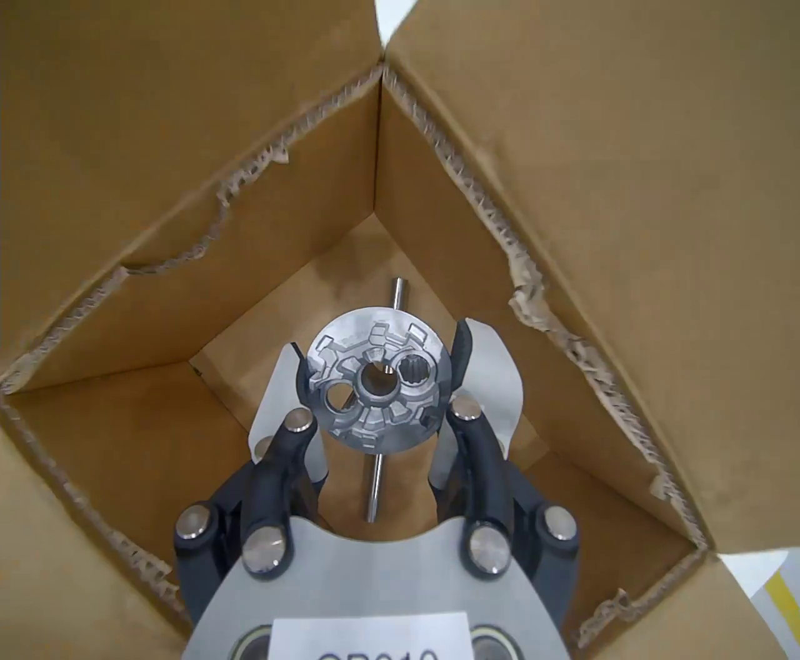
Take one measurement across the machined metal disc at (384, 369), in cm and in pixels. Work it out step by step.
Physical size ~ 6.1 cm
Edges: (342, 442), (415, 317)
Apparent size = sqrt((415 - 342)**2 + (442 - 317)**2) = 145 px
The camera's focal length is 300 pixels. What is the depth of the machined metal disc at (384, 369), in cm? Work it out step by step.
Depth = focal length * physical size / apparent size = 300 * 6.1 / 145 = 12.6 cm
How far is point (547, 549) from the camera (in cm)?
6.6
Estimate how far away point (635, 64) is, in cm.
8.7
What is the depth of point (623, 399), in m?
0.14
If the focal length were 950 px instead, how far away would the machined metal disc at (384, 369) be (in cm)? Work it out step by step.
Depth = focal length * physical size / apparent size = 950 * 6.1 / 145 = 40.0 cm
